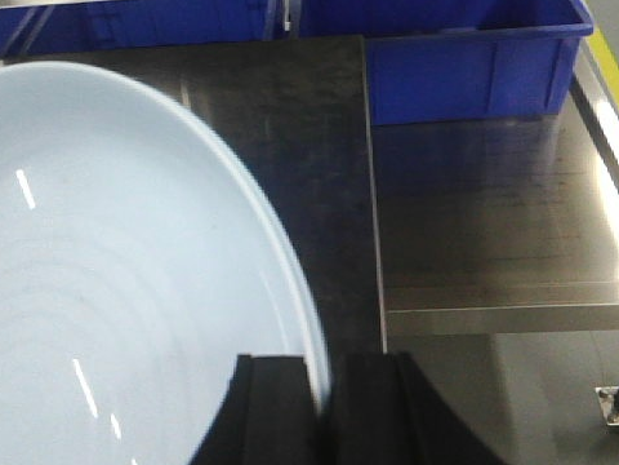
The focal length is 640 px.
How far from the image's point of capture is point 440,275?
2.920 ft

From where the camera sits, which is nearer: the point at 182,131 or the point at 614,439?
the point at 182,131

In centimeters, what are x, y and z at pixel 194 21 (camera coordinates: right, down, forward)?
(-20.1, -36.9, 112.7)

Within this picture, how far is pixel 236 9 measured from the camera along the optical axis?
110.3 cm

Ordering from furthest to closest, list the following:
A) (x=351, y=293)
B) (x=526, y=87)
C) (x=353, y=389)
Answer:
1. (x=526, y=87)
2. (x=351, y=293)
3. (x=353, y=389)

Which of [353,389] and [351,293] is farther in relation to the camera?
[351,293]

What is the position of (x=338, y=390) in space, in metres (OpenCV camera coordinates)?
(0.005, 0.026, 0.105)

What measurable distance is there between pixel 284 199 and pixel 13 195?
0.781 feet

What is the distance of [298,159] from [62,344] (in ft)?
0.923

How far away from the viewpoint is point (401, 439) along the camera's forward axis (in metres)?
0.094

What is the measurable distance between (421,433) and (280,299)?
0.055 metres

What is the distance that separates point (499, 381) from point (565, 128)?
487 millimetres

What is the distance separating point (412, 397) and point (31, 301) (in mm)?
122

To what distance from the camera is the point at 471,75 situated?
107.8 centimetres

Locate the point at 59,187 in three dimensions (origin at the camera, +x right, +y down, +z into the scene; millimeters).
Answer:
(-67, -12, 176)

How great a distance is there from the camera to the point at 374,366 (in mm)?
110

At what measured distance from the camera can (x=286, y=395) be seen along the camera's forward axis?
0.104 m

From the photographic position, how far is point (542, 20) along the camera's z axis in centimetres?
114.7

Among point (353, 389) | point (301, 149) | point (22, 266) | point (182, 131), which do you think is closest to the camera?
point (353, 389)

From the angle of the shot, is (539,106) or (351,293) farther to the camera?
(539,106)

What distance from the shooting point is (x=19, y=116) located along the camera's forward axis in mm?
170

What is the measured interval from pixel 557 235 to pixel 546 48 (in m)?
0.327

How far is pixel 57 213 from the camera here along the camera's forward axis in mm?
178
